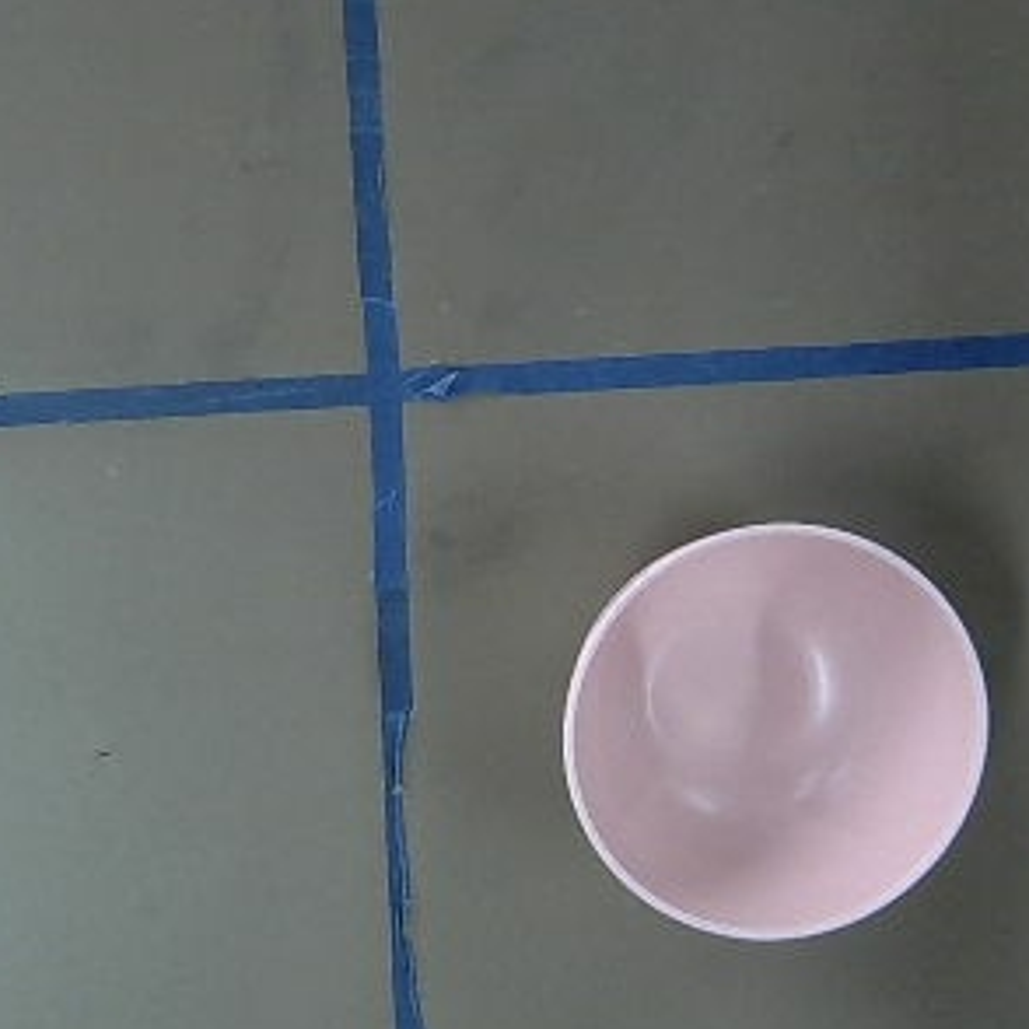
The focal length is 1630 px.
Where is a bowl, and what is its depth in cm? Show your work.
Pixel: (778, 719)
Opposite edges: (775, 526), (775, 939)
Span in pixels = 939 - 526 = 413 px
True span: about 11.8 cm
Distance from the camera = focal length * true span / span in pixels = 1630 * 11.8 / 413 = 46.6 cm
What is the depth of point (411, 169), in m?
0.482
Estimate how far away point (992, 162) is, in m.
0.486
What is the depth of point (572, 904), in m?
0.518
